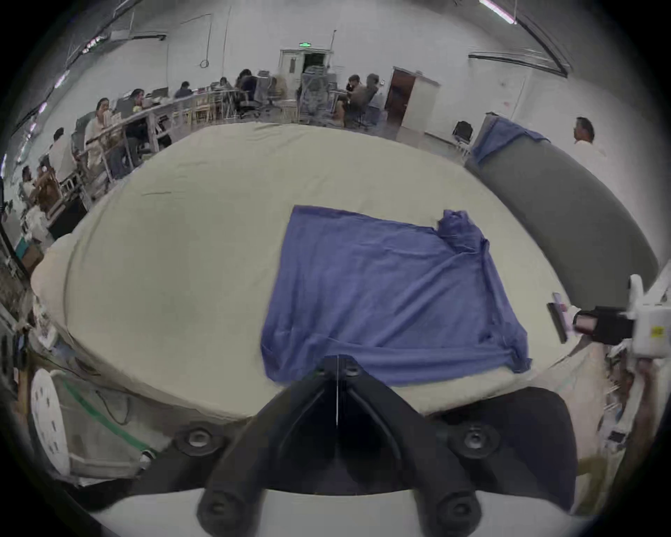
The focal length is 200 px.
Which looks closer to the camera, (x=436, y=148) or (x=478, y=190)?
(x=478, y=190)

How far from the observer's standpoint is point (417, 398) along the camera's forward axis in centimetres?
23.0

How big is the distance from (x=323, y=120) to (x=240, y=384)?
14.997ft

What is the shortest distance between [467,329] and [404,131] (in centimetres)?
671.9

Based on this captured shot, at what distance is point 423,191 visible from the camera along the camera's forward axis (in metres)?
0.661

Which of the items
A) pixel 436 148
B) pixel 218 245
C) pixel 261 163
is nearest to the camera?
pixel 218 245

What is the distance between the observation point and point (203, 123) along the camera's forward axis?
3219 mm

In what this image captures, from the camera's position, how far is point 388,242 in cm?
41.6

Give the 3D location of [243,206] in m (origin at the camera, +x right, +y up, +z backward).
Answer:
(-0.220, 0.150, -0.426)

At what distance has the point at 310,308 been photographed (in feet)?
0.949

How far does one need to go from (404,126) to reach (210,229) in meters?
7.768

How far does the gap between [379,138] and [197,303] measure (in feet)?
4.560

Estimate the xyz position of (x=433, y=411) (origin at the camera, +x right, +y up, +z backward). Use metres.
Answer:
(0.142, -0.207, -0.219)

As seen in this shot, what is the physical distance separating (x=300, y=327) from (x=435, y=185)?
79.3 centimetres

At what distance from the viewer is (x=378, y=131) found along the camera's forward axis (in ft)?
13.189

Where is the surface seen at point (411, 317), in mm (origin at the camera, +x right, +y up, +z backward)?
(123, -78, -303)

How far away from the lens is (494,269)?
0.405 meters

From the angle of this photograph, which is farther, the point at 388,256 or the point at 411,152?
the point at 411,152

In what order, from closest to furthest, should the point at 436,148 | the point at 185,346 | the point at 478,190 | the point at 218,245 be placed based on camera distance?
the point at 185,346
the point at 218,245
the point at 478,190
the point at 436,148

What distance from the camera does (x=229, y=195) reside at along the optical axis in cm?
44.8

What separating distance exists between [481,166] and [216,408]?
170.4 centimetres

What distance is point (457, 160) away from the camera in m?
4.219

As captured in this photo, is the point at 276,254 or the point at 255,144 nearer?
the point at 276,254
